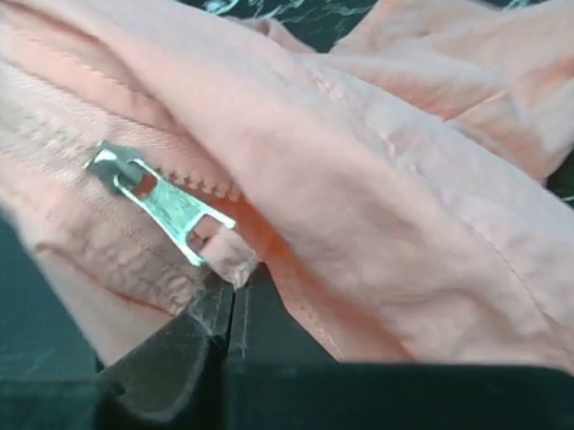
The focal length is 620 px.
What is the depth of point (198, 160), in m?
0.140
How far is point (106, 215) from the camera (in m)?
0.133
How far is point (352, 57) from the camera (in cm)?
47.1
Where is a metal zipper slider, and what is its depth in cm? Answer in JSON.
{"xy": [116, 164], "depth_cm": 13.2}
